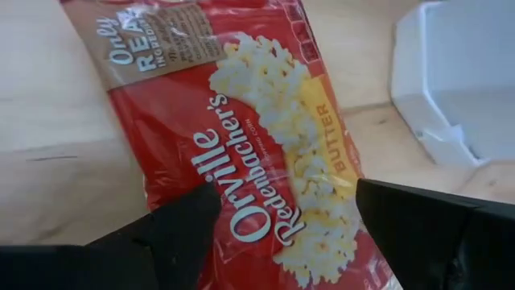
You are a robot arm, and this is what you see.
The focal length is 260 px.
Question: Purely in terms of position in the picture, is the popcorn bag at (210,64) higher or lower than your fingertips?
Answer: higher

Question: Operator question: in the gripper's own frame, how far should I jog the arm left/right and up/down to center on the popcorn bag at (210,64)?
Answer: left by 1.2 in and up by 2.0 in

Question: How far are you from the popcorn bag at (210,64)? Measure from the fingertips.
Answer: 2.3 in

